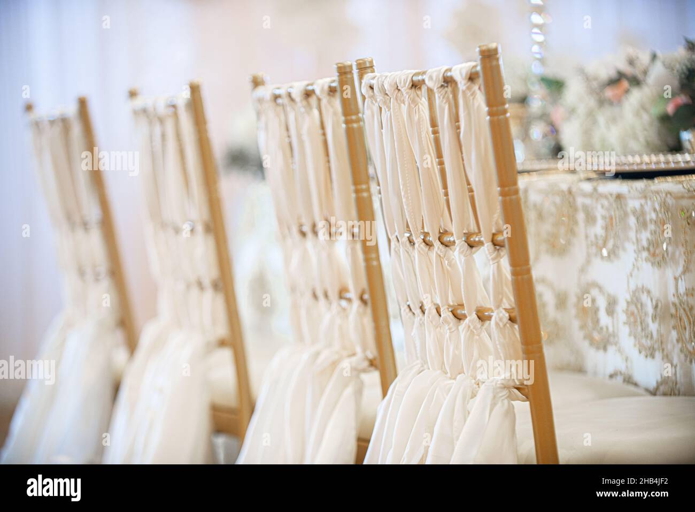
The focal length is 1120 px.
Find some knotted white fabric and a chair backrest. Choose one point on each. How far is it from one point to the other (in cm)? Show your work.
Knotted white fabric: pixel (440, 275), depth ≈ 147.2 cm
Chair backrest: pixel (459, 215), depth ≈ 142.5 cm
Offset across the image ≈ 8.1 cm
Depth offset = 147.2 - 142.5 = 4.7 cm
Distance = √(offset across the image² + depth offset²) = √(8.1² + 4.7²) = 9.4 cm
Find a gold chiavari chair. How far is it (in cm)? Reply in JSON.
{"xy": [498, 238], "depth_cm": 139.6}
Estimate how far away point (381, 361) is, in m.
1.61
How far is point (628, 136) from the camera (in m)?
1.87
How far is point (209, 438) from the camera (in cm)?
189.1
